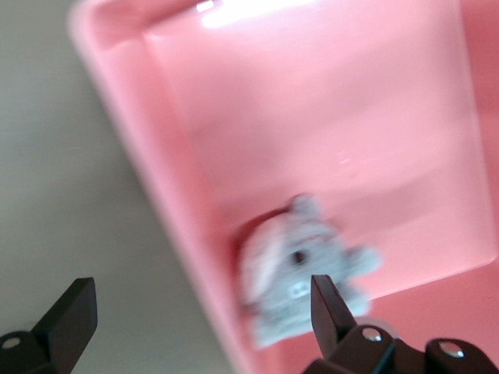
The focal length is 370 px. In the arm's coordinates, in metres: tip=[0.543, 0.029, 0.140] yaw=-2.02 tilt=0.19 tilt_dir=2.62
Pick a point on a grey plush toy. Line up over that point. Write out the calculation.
Grey plush toy: at (293, 246)
Spot straight below the gripper: (215, 169)
Offset right in the picture ≈ 0.057 m
Offset up in the picture ≈ -0.036 m
Picture right, in the arm's axes = (cos(yaw), sin(yaw)) = (cos(-2.02), sin(-2.02)) = (-0.434, -0.901)
Picture up, in the arm's axes = (-sin(yaw), cos(yaw)) = (0.901, -0.434)
Move = offset right × picture right + offset up × picture up = 0.057 × (-0.434, -0.901) + (-0.036) × (0.901, -0.434) = (-0.057, -0.036) m
New position = tip + move = (0.543, 0.029) + (-0.057, -0.036) = (0.486, -0.007) m
Distance to move = √((-0.057)² + (-0.036)²) = 0.067 m
Lined up before the move (within 0.02 m)? 0.067 ≥ 0.02, so no
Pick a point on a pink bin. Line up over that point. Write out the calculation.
Pink bin: at (336, 61)
Spot straight below the gripper: (215, 169)
Offset right in the picture ≈ 0.094 m
Offset up in the picture ≈ 0.086 m
Picture right, in the arm's axes = (cos(yaw), sin(yaw)) = (cos(-2.02), sin(-2.02)) = (-0.434, -0.901)
Picture up, in the arm's axes = (-sin(yaw), cos(yaw)) = (0.901, -0.434)
Move = offset right × picture right + offset up × picture up = 0.094 × (-0.434, -0.901) + 0.086 × (0.901, -0.434) = (0.037, -0.122) m
New position = tip + move = (0.543, 0.029) + (0.037, -0.122) = (0.580, -0.093) m
Distance to move = √(0.037² + (-0.122)²) = 0.127 m
Lined up before the move (within 0.02 m)? 0.127 ≥ 0.02, so no
